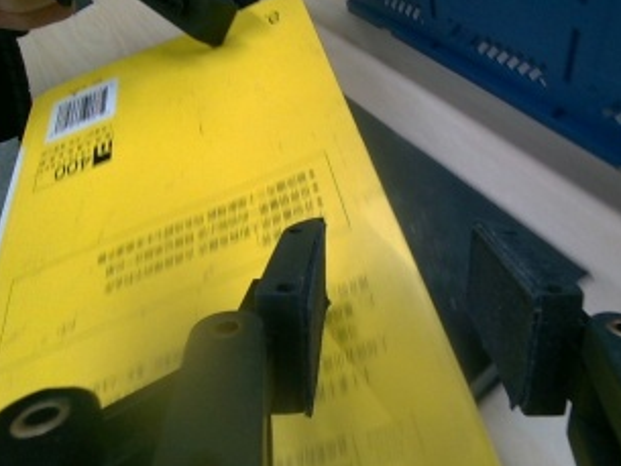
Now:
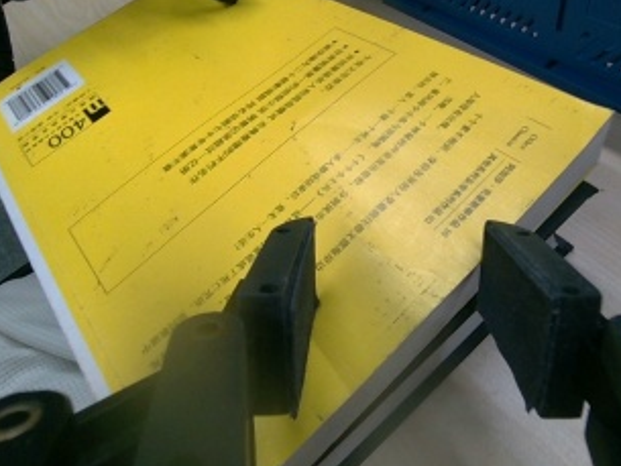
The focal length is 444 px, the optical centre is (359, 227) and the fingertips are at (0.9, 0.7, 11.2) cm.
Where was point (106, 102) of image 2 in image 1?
[113, 148]
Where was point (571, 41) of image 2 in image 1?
[579, 94]
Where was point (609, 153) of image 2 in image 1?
[616, 215]
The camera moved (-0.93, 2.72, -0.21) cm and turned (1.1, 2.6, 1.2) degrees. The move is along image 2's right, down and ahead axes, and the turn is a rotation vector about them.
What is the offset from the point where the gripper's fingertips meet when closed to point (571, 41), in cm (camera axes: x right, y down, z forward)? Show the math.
In image 1: (579, 94)
Lens distortion: small
With the camera's turn undone = (579, 94) rotated by (-1.1, -2.6, -1.2) degrees = (551, 102)
Parallax in y = 102 - 41 = 61 px
Pixels from centre = 102 - 227 = -125 px
Depth = (focal length * move down - pixels from centre * move ahead) / parallax = (444 * 2.72 - (-125) * (-0.21)) / 61 = (1207.68 - 26.25) / 61 = 1181.43 / 61 = 19.4 cm
Right of the camera = (x - centre x) * depth / focal length = (571 - 359) * 19.4 / 444 = 9.3 cm
Down from the camera = (y - centre y) * depth / focal length = (41 - 227) * 19.4 / 444 = -8.1 cm
Offset = (right, down, depth) - fingertips = (9.3, -8.1, 19.4) - (0.9, 0.7, 11.2) = (8.4, -8.8, 8.2) cm
Would the fingertips close on that exact spot? no
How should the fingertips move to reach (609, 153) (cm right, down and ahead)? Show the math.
In image 1: (616, 215)
Lens distortion: small
With the camera's turn undone = (616, 215) rotated by (-1.1, -2.6, -1.2) degrees = (589, 219)
Parallax in y = 219 - 153 = 66 px
Pixels from centre = 219 - 227 = -8 px
Depth = (focal length * move down - pixels from centre * move ahead) / parallax = (444 * 2.72 - (-8) * (-0.21)) / 66 = (1207.68 - 1.68) / 66 = 1206 / 66 = 18.3 cm
Right of the camera = (x - centre x) * depth / focal length = (609 - 359) * 18.3 / 444 = 10.3 cm
Down from the camera = (y - centre y) * depth / focal length = (153 - 227) * 18.3 / 444 = -3.1 cm
Offset = (right, down, depth) - fingertips = (10.3, -3.1, 18.3) - (0.9, 0.7, 11.2) = (9.4, -3.8, 7.1) cm
Would the fingertips close on that exact spot? no
